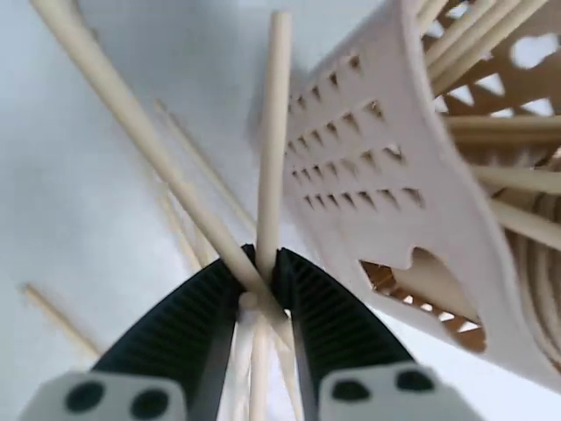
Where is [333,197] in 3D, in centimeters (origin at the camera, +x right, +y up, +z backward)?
(2.2, 0.6, -18.8)

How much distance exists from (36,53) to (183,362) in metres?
0.198

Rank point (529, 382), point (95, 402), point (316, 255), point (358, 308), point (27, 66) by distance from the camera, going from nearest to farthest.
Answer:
point (95, 402), point (358, 308), point (27, 66), point (316, 255), point (529, 382)

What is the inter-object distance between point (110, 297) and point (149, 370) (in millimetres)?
151

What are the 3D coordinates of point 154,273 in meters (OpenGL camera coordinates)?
(-0.076, -0.035, -0.225)

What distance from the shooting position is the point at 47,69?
20.7cm

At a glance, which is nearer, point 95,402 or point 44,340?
point 95,402

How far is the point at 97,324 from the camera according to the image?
0.214 meters

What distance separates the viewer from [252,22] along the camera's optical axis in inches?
9.69

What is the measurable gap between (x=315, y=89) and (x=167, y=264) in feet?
0.429

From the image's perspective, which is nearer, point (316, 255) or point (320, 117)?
point (320, 117)

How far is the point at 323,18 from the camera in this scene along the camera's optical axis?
26.4 centimetres

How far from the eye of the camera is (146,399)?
7.4 centimetres

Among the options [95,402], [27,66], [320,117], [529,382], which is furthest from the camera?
[529,382]

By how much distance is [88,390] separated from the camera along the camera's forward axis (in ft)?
0.240

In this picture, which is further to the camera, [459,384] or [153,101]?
[459,384]

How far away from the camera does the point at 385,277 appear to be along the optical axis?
0.638 feet

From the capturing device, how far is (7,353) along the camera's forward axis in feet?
0.654

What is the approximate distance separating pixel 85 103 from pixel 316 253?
15.7 cm

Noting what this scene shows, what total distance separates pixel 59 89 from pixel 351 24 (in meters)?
0.186

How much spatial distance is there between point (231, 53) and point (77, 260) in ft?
0.484

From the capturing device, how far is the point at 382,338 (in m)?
0.094

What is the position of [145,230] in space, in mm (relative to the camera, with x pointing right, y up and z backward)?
(-80, -11, -223)
